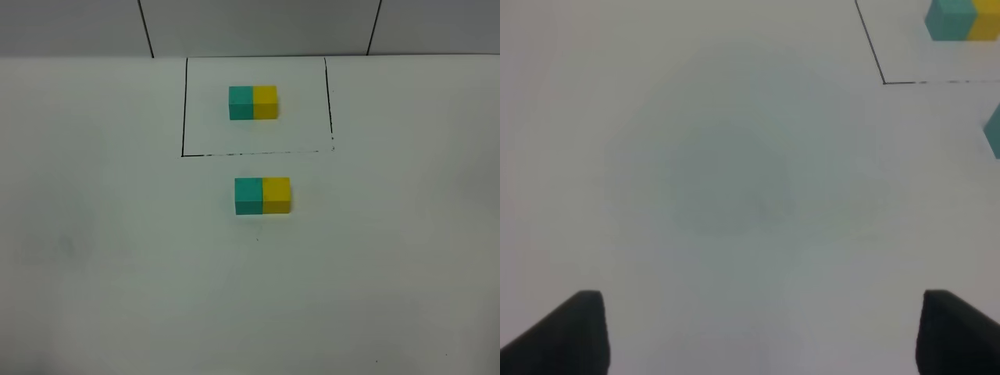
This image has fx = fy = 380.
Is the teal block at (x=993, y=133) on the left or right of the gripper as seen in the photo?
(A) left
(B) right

(B) right

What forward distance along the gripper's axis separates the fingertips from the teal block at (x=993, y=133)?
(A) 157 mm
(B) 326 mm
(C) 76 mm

(B) 326 mm

